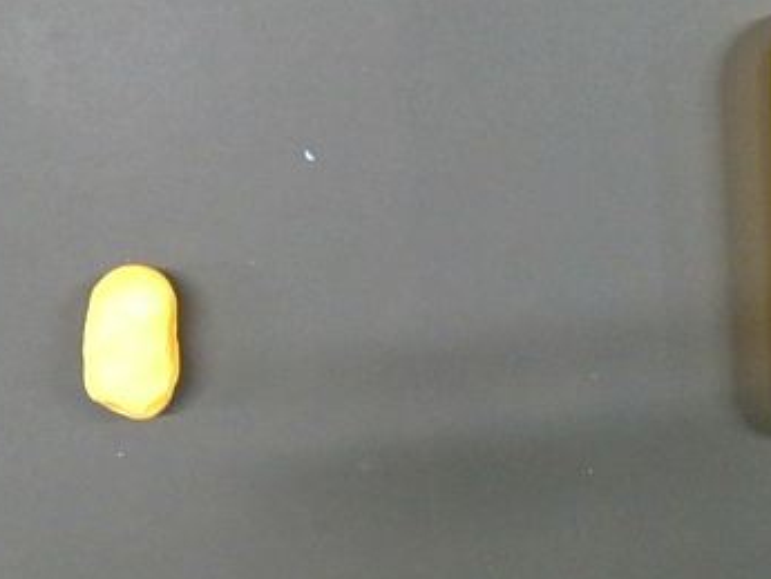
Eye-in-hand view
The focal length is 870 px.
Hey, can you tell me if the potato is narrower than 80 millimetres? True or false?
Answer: True.
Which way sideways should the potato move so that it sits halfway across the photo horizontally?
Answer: Right.
